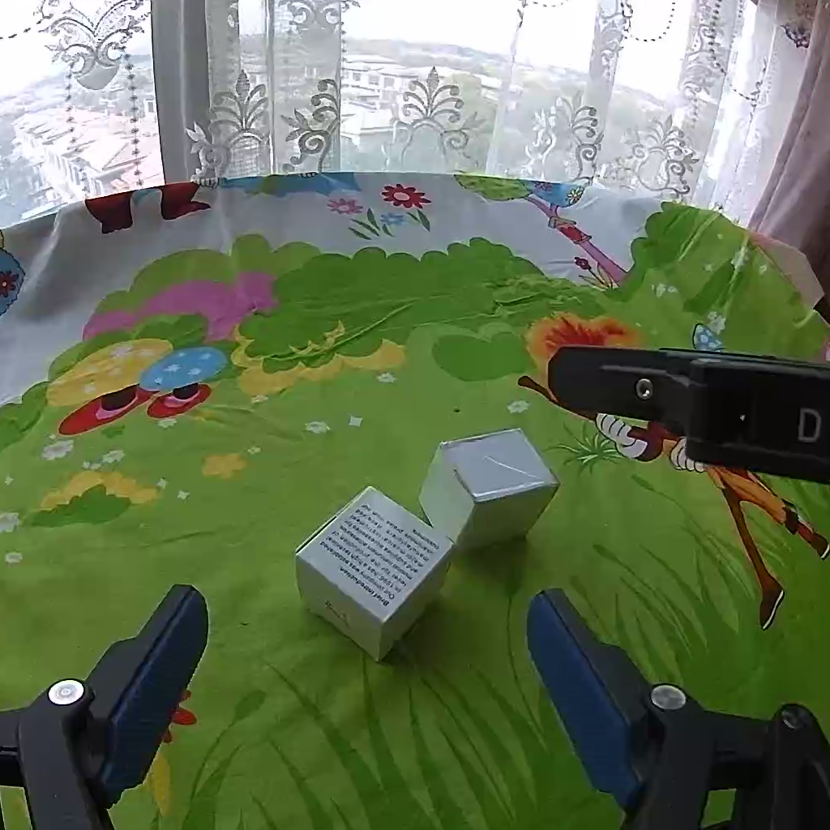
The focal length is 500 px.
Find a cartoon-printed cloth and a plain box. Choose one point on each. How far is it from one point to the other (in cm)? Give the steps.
Cartoon-printed cloth: pixel (83, 410), depth: about 26.9 cm
Plain box: pixel (488, 486), depth: about 18.9 cm
Difference across the image: about 22.2 cm
Depth difference = 26.9 - 18.9 = 8.0 cm
Straight-line distance = sqrt(difference across the image^2 + depth difference^2) = sqrt(22.2^2 + 8.0^2) = 23.6 cm
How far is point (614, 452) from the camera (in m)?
0.268
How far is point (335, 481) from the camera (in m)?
0.242
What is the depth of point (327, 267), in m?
0.360
